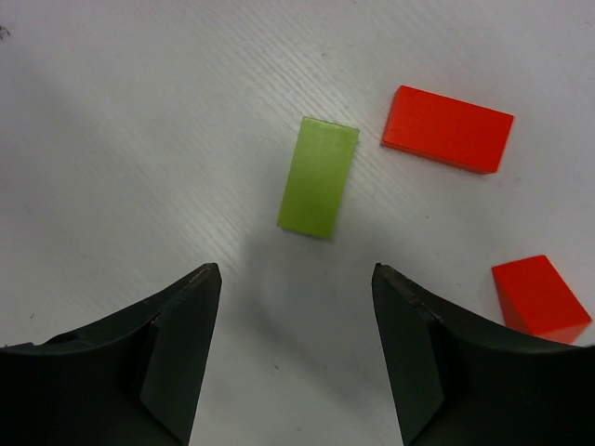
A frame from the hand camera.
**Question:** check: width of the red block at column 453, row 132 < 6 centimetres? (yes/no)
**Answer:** Yes.

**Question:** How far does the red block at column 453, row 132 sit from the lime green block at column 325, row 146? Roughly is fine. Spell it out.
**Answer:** Five centimetres.

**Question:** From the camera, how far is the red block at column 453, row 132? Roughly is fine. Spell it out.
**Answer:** Fifteen centimetres.

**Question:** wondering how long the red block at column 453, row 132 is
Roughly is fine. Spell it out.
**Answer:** Five centimetres.

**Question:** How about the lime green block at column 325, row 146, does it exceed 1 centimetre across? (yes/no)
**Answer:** Yes.

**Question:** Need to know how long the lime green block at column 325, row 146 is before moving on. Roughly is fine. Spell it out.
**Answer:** Five centimetres.

